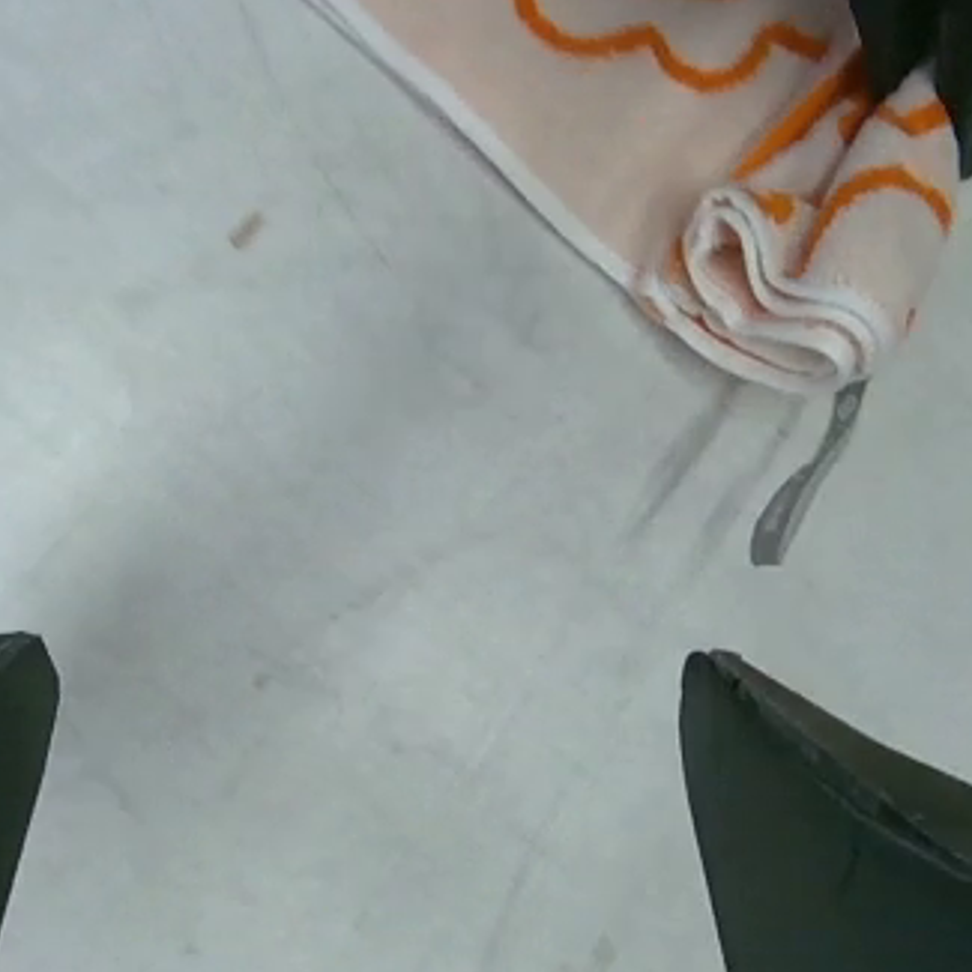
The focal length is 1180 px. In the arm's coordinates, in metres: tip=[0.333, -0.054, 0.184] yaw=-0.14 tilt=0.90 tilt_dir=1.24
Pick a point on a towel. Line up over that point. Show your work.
Towel: pixel (629, 22)
Spot straight below the gripper: (240, 593)
Gap right in the image ~ 0.112 m
Gap up in the image ~ 0.169 m
Image right, in the arm's axes = (cos(yaw), sin(yaw)) = (cos(-0.14), sin(-0.14)) = (0.990, -0.140)
Image up, in the arm's axes = (-sin(yaw), cos(yaw)) = (0.140, 0.990)
Move = gap right * image right + gap up * image up = 0.112 * (0.990, -0.140) + 0.169 * (0.140, 0.990) = (0.135, 0.152) m
Goal = tip + move = (0.333, -0.054) + (0.135, 0.152) = (0.468, 0.098) m
Length of the move = sqrt(0.135**2 + 0.152**2) = 0.203 m
Lined up before the move (within 0.02 m)? 0.203 >= 0.02, so no
